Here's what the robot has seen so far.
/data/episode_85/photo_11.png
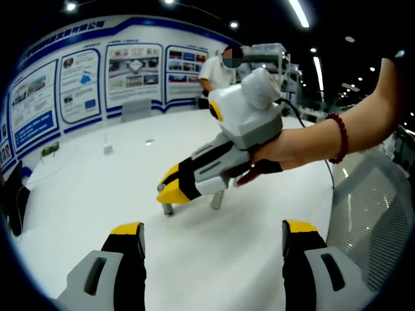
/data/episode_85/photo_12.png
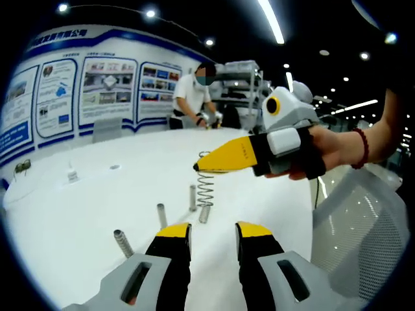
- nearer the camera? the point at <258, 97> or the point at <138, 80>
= point at <138, 80>
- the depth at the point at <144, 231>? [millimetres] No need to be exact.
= 193
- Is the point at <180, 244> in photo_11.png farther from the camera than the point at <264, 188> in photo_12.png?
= no
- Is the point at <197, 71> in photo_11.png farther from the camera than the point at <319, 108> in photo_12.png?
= no
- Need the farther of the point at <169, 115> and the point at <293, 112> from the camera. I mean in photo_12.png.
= point at <169, 115>
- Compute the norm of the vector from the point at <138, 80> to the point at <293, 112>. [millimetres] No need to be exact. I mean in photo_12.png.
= 2431
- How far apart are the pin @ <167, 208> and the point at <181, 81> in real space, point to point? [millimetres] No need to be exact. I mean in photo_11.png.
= 2537
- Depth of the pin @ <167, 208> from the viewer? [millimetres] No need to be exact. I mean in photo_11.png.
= 194
